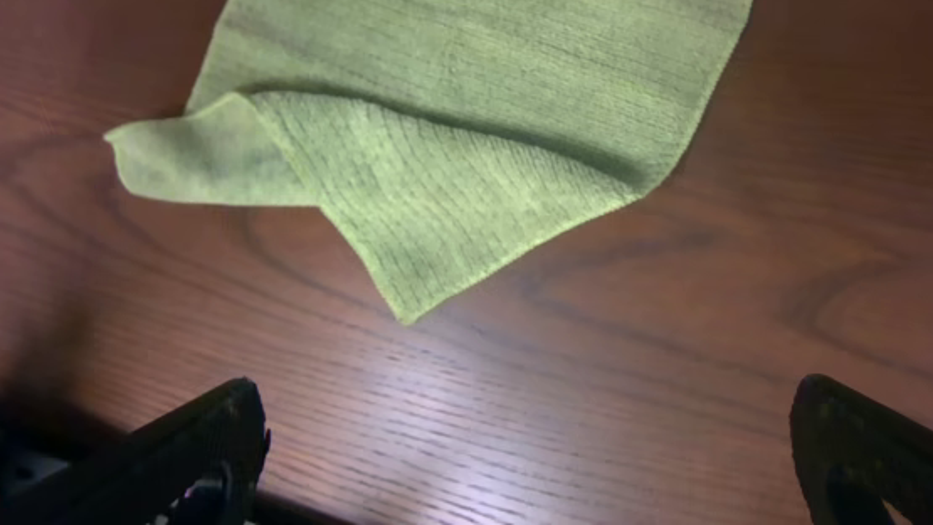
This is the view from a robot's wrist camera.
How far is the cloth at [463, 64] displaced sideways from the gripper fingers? left by 1.4 inches
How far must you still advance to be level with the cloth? 10.0 inches
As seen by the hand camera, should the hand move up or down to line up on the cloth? up
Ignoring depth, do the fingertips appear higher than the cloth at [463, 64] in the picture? no
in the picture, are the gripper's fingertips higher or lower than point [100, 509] higher
